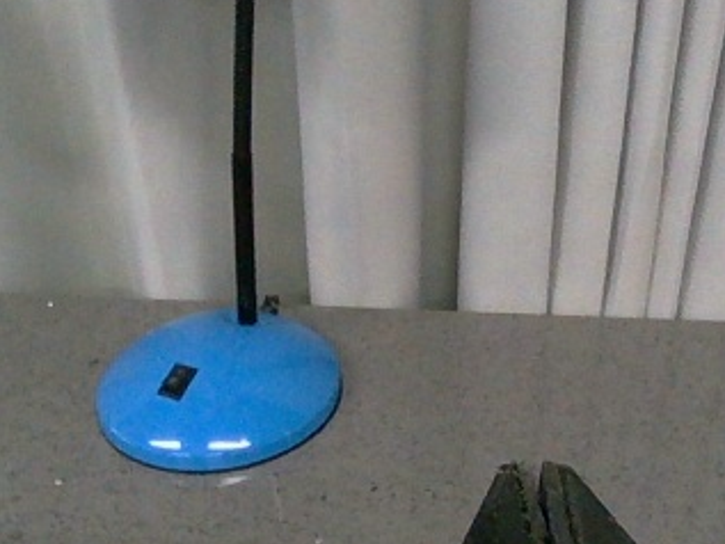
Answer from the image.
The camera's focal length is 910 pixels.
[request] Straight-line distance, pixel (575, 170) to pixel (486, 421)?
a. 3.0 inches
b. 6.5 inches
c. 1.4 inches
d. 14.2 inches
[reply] b.
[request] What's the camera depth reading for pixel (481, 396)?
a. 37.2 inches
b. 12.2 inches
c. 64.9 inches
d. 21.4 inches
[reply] d.
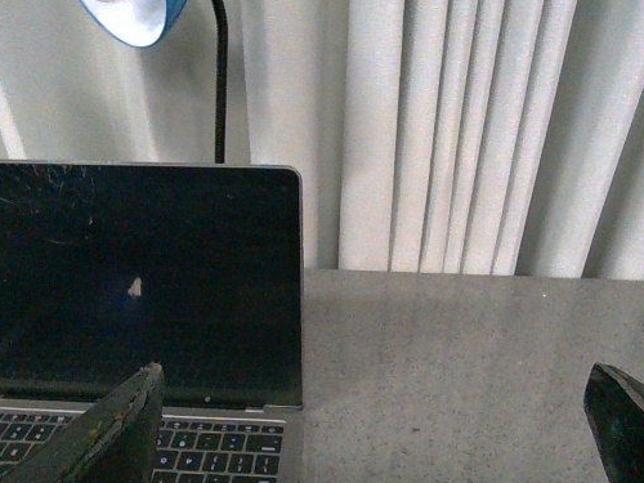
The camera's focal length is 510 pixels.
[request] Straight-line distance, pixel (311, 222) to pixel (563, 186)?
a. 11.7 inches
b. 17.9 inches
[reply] a.
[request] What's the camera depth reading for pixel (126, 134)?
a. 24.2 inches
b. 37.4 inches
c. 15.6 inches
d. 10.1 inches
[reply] a.
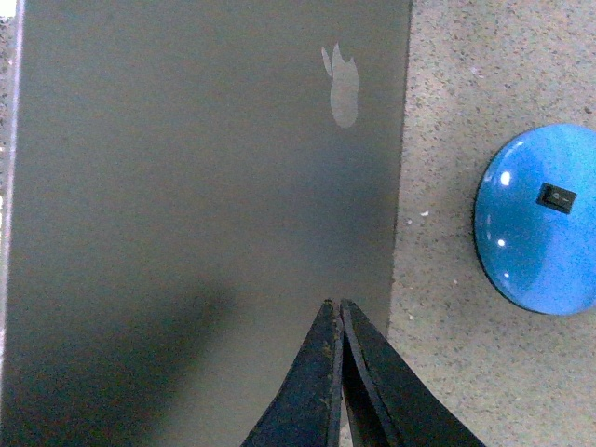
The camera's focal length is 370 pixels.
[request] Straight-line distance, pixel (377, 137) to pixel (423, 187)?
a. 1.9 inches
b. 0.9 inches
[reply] a.
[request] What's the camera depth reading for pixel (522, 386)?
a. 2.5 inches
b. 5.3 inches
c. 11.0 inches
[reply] c.
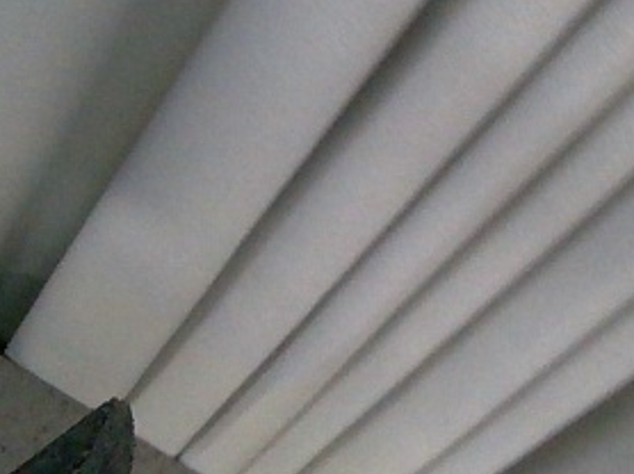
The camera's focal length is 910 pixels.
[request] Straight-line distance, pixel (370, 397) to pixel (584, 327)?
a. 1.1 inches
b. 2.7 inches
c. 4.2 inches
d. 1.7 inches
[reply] c.
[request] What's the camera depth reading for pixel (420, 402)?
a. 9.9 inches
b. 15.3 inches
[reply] b.
